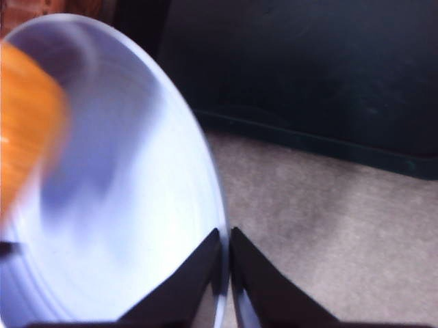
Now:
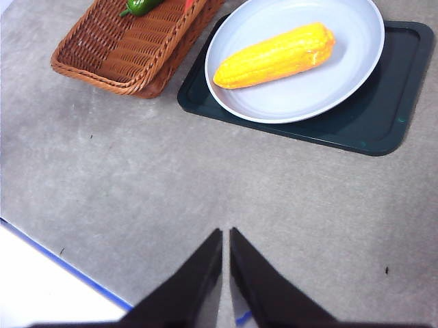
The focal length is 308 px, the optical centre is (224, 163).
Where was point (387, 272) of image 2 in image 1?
out of view
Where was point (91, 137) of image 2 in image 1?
hidden
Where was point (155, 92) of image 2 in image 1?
hidden
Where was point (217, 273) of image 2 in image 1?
on the gripper
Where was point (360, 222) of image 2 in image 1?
[406, 298]
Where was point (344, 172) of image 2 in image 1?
[376, 210]
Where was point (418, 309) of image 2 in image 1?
out of view
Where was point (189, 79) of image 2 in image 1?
hidden
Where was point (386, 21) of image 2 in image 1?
out of view
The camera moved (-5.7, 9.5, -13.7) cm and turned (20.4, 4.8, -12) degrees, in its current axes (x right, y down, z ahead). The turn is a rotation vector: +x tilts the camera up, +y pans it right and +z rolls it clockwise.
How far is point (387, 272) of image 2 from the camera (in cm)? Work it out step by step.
Match in image 1: out of view, so can't triangulate
Estimated depth ≈ 25.4 cm
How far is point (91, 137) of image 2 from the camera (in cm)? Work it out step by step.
Match in image 1: hidden, so can't triangulate
Estimated depth ≈ 45.0 cm
